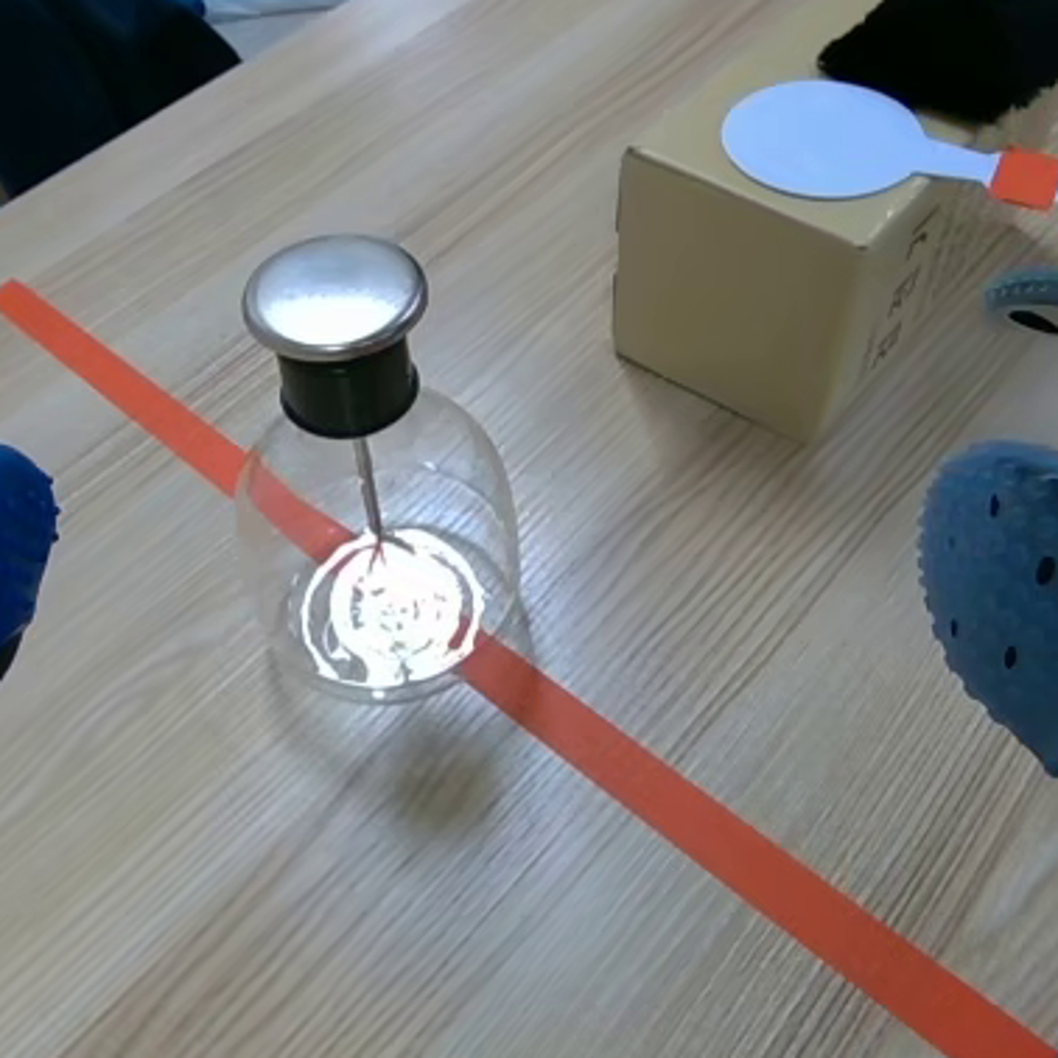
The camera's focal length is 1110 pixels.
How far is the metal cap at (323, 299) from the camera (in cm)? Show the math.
True span ~ 4.8 cm
Opposite edges: (244, 299), (426, 299)
Span in pixels = 426 - 244 = 182 px
Distance from the camera = focal length * true span / span in pixels = 1110 * 4.8 / 182 = 29.3 cm
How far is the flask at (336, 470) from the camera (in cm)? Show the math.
True span ~ 8.1 cm
Opposite edges: (242, 478), (499, 457)
Span in pixels = sqrt((499 - 242)**2 + (478 - 457)**2) = 258 px
Distance from the camera = focal length * true span / span in pixels = 1110 * 8.1 / 258 = 34.8 cm
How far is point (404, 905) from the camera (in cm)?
33.5
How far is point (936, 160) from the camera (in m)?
0.376
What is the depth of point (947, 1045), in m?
0.293
